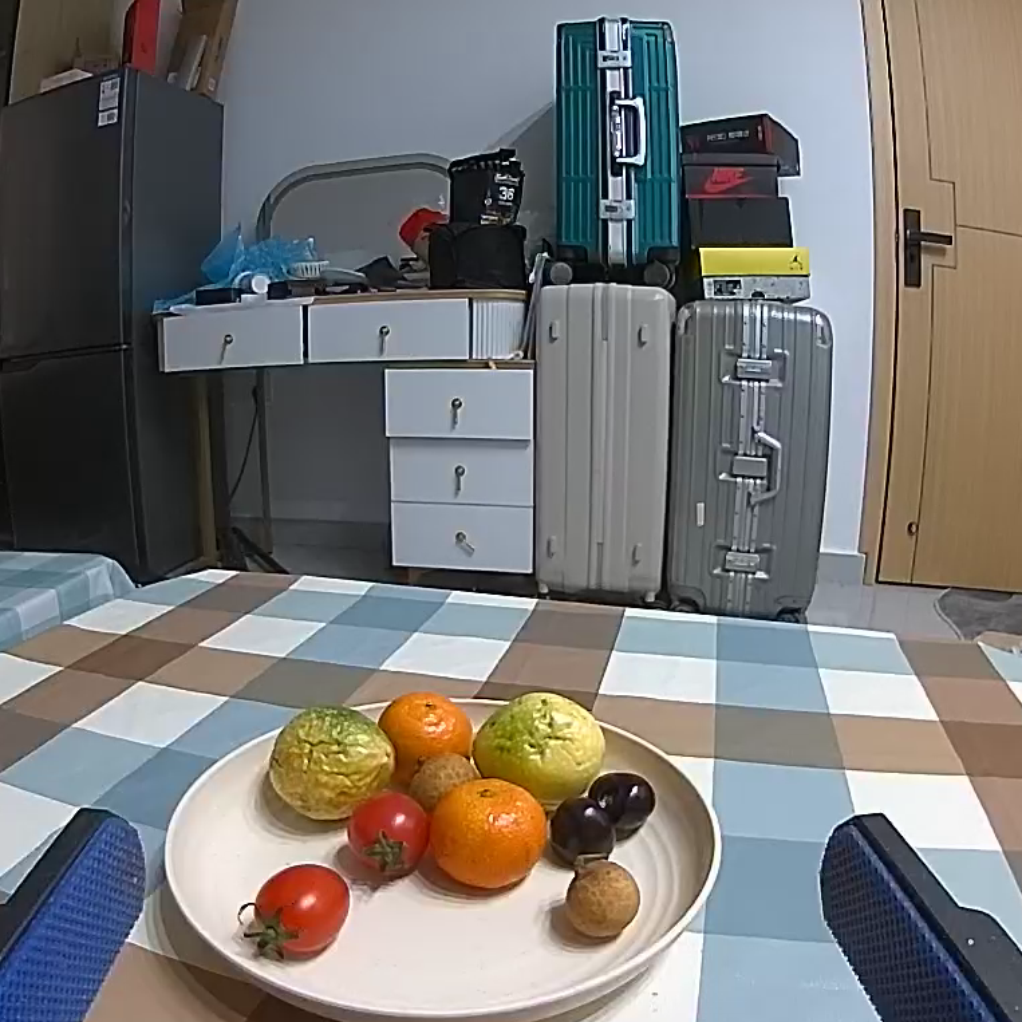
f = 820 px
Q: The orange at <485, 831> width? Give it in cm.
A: 4.0 centimetres
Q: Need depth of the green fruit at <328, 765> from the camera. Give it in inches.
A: 12.0 inches
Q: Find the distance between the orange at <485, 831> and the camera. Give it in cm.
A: 27.2 centimetres
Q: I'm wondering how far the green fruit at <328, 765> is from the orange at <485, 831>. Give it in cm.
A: 6.9 centimetres
